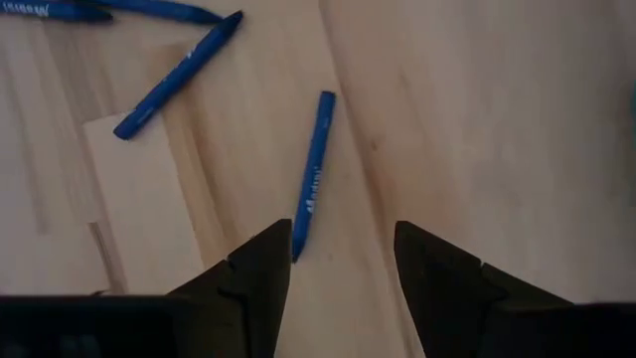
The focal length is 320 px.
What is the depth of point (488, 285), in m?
0.063
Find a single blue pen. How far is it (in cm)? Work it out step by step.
Pixel: (310, 176)
Endpoints: (294, 262), (329, 91)
Apparent span = √((329 - 294)² + (262 - 91)²) = 175 px
Physical span ≈ 9.0 cm
Distance = focal length · physical span / apparent span = 320 · 9.0 / 175 = 16.5 cm
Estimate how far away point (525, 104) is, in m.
0.166
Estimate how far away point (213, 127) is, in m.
0.167
